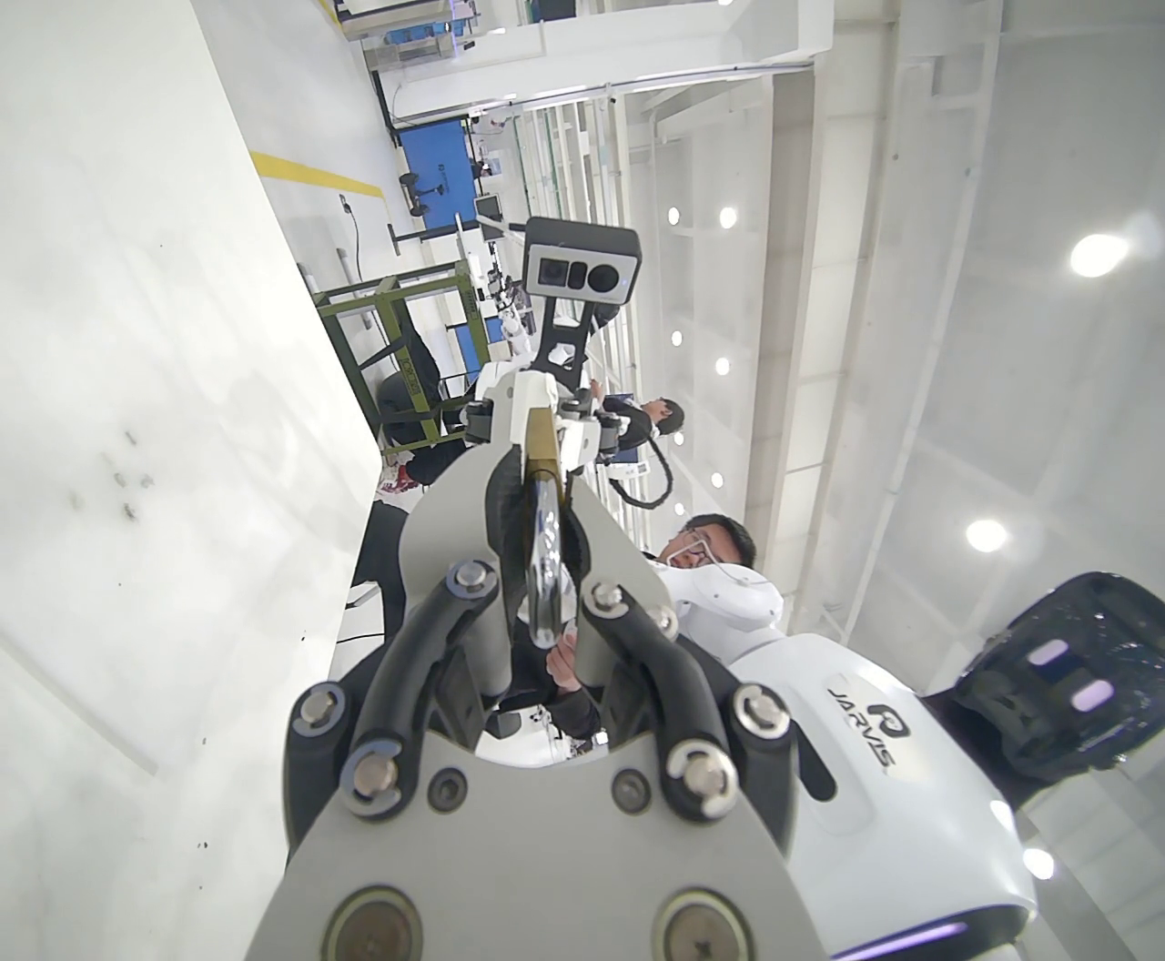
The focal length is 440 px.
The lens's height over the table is 9.2in.
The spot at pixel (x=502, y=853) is 8.6in above the table.
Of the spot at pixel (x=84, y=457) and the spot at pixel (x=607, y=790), the spot at pixel (x=607, y=790) is higher.
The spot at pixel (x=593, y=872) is 9.0in above the table.
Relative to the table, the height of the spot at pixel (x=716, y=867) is 9.6in.
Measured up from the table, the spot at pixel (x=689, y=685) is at 9.9in.
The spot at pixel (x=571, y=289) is 10.9in above the table.
